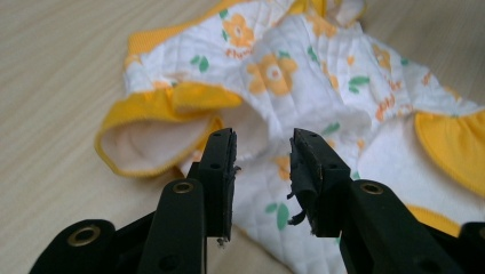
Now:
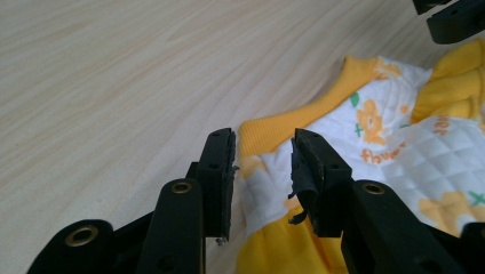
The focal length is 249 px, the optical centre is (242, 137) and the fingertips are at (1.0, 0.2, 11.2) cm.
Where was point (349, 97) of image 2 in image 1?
[218, 11]
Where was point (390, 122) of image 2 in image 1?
[261, 34]
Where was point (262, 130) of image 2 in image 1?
[144, 38]
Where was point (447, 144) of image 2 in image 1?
[286, 40]
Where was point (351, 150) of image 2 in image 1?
[217, 48]
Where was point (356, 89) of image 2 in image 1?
[226, 6]
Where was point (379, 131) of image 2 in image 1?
[249, 41]
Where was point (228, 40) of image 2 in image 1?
out of view
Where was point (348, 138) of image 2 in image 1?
[215, 41]
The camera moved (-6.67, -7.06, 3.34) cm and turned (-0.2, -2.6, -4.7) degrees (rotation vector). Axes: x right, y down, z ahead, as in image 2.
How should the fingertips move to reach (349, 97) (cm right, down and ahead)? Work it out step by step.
Same point in image 1: (218, 11)
Lens distortion: small
Corrected for the turn = (218, 11) rotated by (0.2, 2.6, 4.7) degrees = (240, 9)
Shift in x = 240 - 349 = -109 px
Pixels from centre = 240 - 242 = -2 px
Depth = (focal length * move right - pixels from centre * move ahead) / shift = (249 * (-6.67) - (-2) * 3.34) / (-109) = (-1660.83 - (-6.68)) / (-109) = -1654.15 / (-109) = 15.2 cm
Right of the camera = (x - centre x) * depth / focal length = (349 - 242) * 15.2 / 249 = 6.5 cm
Down from the camera = (y - centre y) * depth / focal length = (97 - 137) * 15.2 / 249 = -2.4 cm
Offset = (right, down, depth) - fingertips = (6.5, -2.4, 15.2) - (1.0, 0.2, 11.2) = (5.5, -2.6, 4.0) cm
Between the fingers? no
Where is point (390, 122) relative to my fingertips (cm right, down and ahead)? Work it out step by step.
Same point in image 1: (261, 34)
Lens distortion: small
Corrected for the turn = (261, 34) rotated by (0.2, 2.6, 4.7) degrees = (281, 35)
Shift in x = 281 - 390 = -109 px
Pixels from centre = 281 - 242 = 39 px
Depth = (focal length * move right - pixels from centre * move ahead) / shift = (249 * (-6.67) - 39 * 3.34) / (-109) = (-1660.83 - 130.26) / (-109) = -1791.09 / (-109) = 16.4 cm
Right of the camera = (x - centre x) * depth / focal length = (390 - 242) * 16.4 / 249 = 9.7 cm
Down from the camera = (y - centre y) * depth / focal length = (122 - 137) * 16.4 / 249 = -1.0 cm
Offset = (right, down, depth) - fingertips = (9.7, -1.0, 16.4) - (1.0, 0.2, 11.2) = (8.7, -1.2, 5.2) cm
Between the fingers? no
